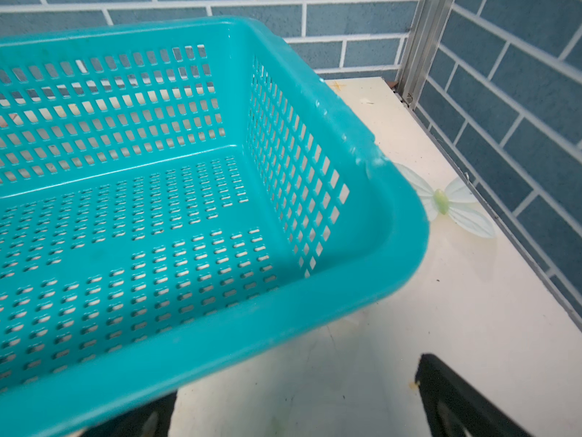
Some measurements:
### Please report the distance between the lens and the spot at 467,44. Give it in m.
0.318 meters.

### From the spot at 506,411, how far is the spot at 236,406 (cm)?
15.6 centimeters.

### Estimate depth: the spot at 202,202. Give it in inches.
9.3 inches.

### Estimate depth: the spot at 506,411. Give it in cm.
13.7 centimeters.

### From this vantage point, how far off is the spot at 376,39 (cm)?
37.8 centimeters.

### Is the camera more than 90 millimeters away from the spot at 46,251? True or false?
True.

